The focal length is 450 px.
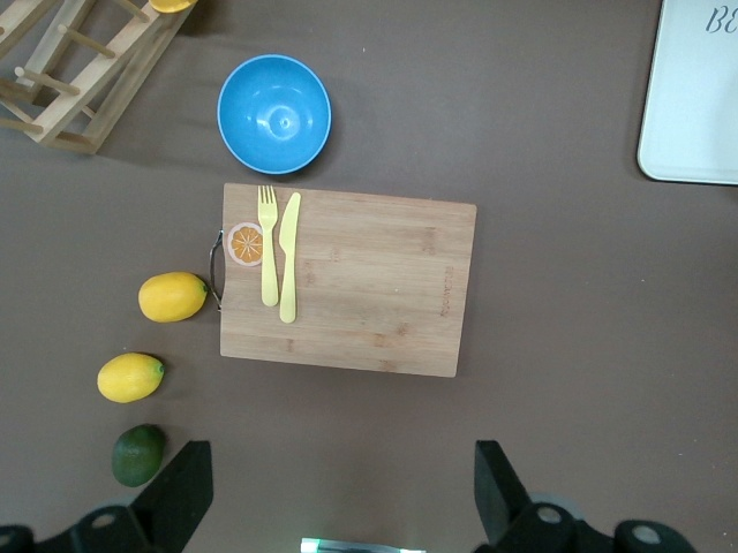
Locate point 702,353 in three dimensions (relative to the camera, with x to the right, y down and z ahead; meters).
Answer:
(0.462, 0.100, 0.619)

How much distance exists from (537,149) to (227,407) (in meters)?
0.56

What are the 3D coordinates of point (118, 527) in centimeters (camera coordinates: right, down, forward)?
(-5.8, 5.6, 10.1)

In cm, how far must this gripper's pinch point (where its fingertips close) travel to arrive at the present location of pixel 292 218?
45.0

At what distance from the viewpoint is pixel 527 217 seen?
59.1cm

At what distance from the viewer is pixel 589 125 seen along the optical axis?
1.869ft

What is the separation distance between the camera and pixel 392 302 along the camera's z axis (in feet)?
1.97

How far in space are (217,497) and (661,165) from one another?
2.557 ft

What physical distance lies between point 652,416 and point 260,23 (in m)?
0.75

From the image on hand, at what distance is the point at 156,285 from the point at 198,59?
0.29 m

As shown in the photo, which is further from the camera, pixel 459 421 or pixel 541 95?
pixel 459 421

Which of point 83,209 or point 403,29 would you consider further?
point 83,209

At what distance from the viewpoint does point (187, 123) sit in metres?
0.57

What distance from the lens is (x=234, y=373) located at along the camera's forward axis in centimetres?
63.4

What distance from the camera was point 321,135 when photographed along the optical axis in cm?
54.2

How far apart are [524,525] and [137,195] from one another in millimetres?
625

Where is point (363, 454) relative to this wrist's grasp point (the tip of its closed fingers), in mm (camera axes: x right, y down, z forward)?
(-3, 192, 490)

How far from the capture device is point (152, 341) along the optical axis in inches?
24.69

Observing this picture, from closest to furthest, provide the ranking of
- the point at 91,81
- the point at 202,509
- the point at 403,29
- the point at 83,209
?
1. the point at 202,509
2. the point at 91,81
3. the point at 403,29
4. the point at 83,209

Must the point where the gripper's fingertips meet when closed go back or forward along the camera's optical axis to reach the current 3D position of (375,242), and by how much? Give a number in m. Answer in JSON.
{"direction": "forward", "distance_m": 0.422}

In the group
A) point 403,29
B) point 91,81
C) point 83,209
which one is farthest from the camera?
point 83,209

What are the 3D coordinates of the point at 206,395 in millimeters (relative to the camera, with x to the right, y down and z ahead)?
(-238, 164, 640)

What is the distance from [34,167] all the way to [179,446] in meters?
0.43

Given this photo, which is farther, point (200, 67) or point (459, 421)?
point (459, 421)

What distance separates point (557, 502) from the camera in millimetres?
662

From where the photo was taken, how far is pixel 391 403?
639 mm

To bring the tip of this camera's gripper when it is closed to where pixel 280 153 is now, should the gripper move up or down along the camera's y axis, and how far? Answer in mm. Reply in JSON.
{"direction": "up", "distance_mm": 224}
